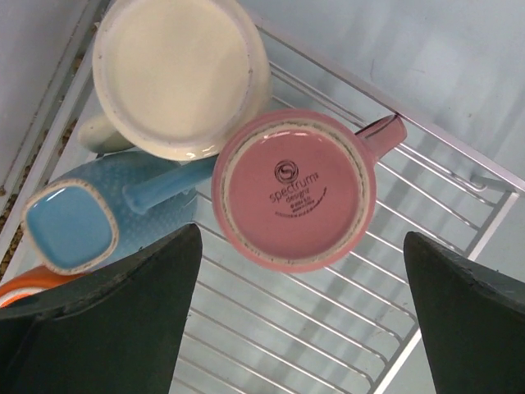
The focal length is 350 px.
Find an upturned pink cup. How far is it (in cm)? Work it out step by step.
Location: (294, 189)
Edges: (211, 185), (374, 195)
Apparent size = √((374 - 211)² + (195 - 185)²) = 163 px
Physical size ≈ 8.4 cm
Distance = focal length · physical size / apparent size = 350 · 8.4 / 163 = 18.0 cm
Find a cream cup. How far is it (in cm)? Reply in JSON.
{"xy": [176, 74], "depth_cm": 19.9}
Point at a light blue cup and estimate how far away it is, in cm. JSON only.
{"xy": [78, 222], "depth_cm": 19.2}
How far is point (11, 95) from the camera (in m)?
0.335
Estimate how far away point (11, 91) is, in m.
0.332
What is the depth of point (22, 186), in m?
0.384
